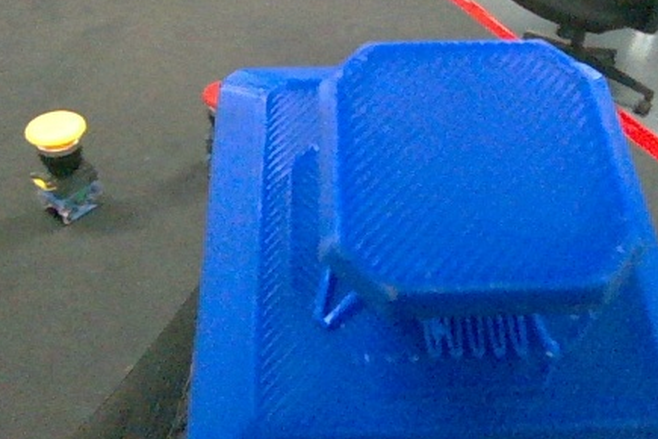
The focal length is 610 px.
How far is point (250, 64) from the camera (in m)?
0.72
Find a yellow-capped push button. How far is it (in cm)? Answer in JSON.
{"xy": [55, 132], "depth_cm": 42.7}
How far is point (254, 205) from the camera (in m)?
0.06
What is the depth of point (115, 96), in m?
0.63
